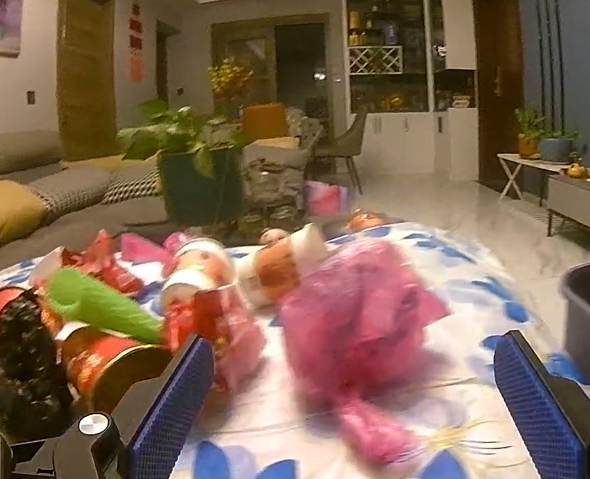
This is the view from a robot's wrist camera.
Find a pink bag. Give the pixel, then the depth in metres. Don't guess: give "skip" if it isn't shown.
<361, 325>, 0.24 m

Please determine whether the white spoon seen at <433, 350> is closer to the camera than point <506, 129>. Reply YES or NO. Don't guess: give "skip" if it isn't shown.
skip

